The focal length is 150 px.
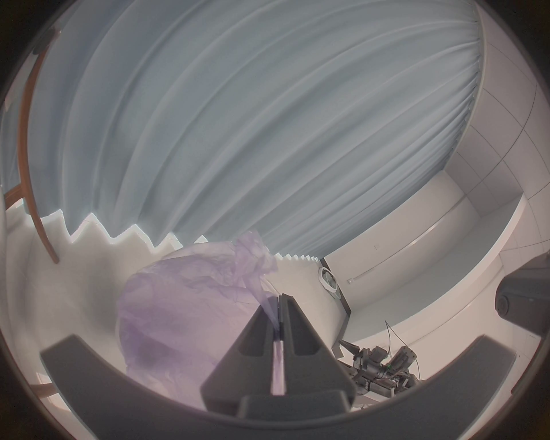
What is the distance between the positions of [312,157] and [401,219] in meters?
2.10

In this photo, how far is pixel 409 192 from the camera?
1511 mm

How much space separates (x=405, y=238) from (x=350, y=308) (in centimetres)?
137.0

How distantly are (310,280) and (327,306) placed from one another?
16.06 inches

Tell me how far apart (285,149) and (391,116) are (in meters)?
0.55

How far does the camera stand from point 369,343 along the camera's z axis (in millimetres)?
1002

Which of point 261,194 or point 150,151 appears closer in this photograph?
point 150,151

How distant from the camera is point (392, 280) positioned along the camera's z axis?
68.39 inches

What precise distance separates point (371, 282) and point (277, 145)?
2.38 m

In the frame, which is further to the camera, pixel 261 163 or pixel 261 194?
pixel 261 194

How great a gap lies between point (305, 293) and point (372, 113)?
1568mm

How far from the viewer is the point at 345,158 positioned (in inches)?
27.34

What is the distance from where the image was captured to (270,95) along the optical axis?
30.9 cm

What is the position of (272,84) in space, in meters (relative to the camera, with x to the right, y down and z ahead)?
(-0.006, -0.349, 0.296)

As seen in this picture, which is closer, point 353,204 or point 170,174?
point 170,174

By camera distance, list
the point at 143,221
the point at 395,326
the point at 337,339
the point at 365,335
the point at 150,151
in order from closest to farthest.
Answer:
the point at 150,151, the point at 143,221, the point at 395,326, the point at 365,335, the point at 337,339

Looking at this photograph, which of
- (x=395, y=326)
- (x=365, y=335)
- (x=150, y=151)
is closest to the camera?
(x=150, y=151)

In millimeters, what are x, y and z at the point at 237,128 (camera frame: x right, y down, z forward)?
(-101, -246, 349)

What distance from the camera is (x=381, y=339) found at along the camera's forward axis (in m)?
0.95

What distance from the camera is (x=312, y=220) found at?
106.4cm

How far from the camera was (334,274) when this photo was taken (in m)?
2.26

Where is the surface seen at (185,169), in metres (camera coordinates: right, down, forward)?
(-0.284, -0.162, 0.409)

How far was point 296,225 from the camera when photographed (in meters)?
1.04
